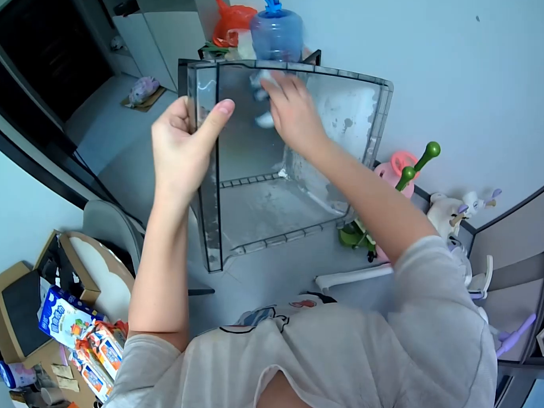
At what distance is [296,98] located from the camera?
14.25 inches

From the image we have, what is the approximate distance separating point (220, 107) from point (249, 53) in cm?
105.1

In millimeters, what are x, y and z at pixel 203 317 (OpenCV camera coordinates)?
(-453, 760, 1458)

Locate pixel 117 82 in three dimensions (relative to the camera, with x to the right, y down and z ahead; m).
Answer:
(-1.923, -1.522, 2.307)

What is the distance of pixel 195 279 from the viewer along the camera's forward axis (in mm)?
1341

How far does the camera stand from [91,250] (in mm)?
725

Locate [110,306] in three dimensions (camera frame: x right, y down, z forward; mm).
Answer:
(-547, 345, 639)

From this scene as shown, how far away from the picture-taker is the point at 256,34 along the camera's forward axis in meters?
0.936

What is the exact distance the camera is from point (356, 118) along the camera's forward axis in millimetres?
393

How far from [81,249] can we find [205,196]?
0.815 m

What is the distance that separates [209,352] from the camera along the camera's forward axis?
232 mm

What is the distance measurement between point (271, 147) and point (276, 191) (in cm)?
12.4

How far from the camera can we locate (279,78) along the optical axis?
1.207 feet

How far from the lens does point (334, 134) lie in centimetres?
44.0

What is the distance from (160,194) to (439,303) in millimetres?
315

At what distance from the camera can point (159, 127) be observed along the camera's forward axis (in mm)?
215
